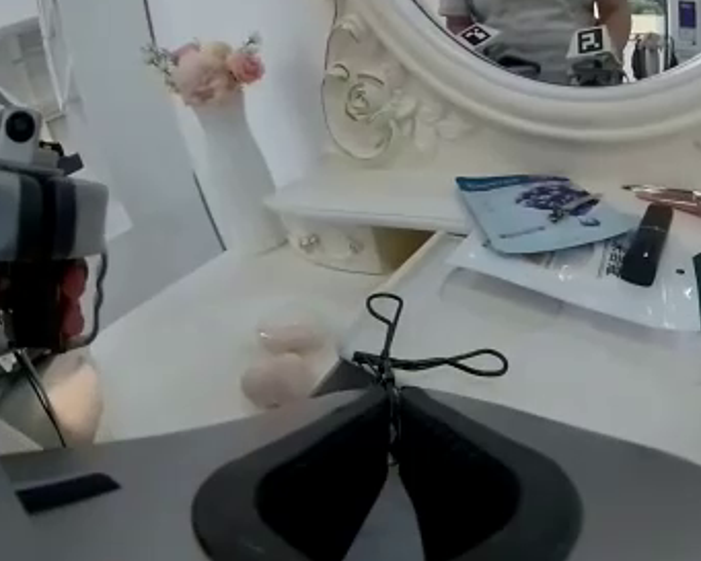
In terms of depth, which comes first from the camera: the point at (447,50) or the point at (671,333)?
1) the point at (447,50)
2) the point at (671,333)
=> 2)
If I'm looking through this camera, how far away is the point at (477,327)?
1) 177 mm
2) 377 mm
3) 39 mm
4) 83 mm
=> 1)
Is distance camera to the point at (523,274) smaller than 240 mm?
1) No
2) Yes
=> 2)
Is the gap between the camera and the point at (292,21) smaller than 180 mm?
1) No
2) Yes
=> 1)
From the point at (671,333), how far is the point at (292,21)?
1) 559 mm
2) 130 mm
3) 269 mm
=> 1)
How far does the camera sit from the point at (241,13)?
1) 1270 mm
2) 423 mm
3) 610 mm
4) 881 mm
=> 2)
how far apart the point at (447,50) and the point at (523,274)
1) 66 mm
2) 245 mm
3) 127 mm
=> 2)
